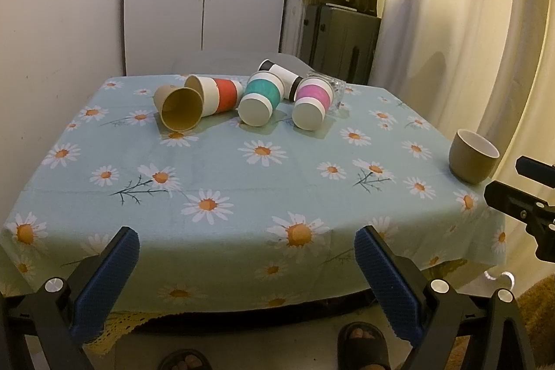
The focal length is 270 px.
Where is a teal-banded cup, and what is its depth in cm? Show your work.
Pixel: (259, 100)
Edge pixels: (245, 91), (276, 107)
Size in pixels = √((276 − 245)² + (107 − 91)²) = 35 px
Real size ≈ 5.9 cm
Distance from the camera = focal length × real size ÷ size in pixels = 270 × 5.9 ÷ 35 = 45.5 cm
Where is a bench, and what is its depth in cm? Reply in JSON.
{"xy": [247, 212], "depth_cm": 28.7}
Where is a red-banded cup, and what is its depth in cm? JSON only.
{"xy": [219, 94], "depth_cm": 43.9}
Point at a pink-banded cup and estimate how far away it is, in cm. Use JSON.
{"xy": [313, 105], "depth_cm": 42.7}
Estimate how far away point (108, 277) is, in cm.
7.9
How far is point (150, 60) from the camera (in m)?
1.583
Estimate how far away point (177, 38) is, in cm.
153.8
